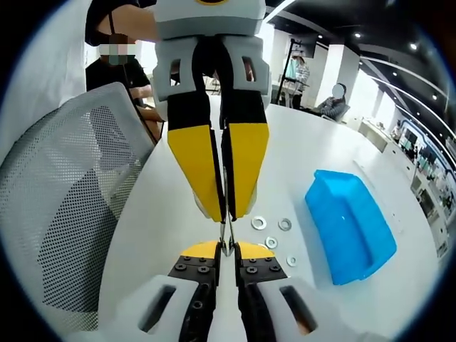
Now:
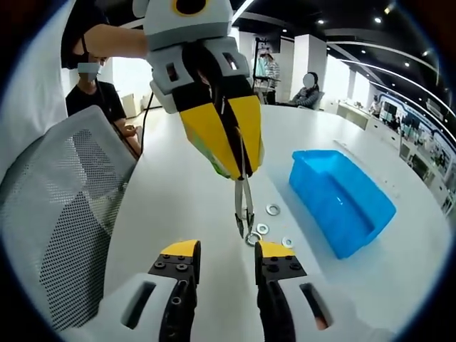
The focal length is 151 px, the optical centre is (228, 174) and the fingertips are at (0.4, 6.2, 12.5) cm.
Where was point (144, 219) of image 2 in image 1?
[153, 213]
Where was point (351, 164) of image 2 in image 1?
[367, 192]
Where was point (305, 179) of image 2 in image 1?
[321, 199]
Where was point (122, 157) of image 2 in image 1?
[140, 139]
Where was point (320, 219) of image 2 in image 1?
[326, 243]
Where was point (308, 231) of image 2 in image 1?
[312, 253]
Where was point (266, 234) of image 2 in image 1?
[274, 249]
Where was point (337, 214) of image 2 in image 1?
[343, 241]
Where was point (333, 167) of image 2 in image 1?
[350, 192]
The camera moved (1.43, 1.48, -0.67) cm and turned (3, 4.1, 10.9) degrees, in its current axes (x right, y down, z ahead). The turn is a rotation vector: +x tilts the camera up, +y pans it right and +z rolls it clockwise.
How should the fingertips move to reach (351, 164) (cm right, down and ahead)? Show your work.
Same point in image 1: (367, 192)
Lens distortion: large, but it mostly cancels out here
With the camera's turn undone = (367, 192) rotated by (-3, -4.1, -10.9) degrees = (350, 175)
Parallax in y = 175 - 164 = 11 px
Pixels from centre = 175 - 174 = 1 px
Depth = (focal length × move down - pixels from centre × move ahead) / parallax = (151 × 1.48 - 1 × (-0.67)) / 11 = (223.48 - (-0.67)) / 11 = 224.15 / 11 = 20.4 cm
Right of the camera ≈ 22.0 cm
Down from the camera ≈ -1.8 cm
From the fingertips = (right, down, depth) - fingertips = (22.0, -1.8, 20.4) - (0.4, 6.2, 12.5) = (21.6, -8.0, 7.9) cm
Would closing now pinch that exact spot? no
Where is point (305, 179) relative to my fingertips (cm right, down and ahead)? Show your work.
Same point in image 1: (321, 199)
Lens distortion: too large to triangulate
Depth ≈ 19.0 cm
Right of the camera ≈ 10.6 cm
Down from the camera ≈ 0.7 cm
From the fingertips = (right, down, depth) - fingertips = (10.6, 0.7, 19.0) - (0.4, 6.2, 12.5) = (10.2, -5.5, 6.5) cm
Would closing now pinch that exact spot? no
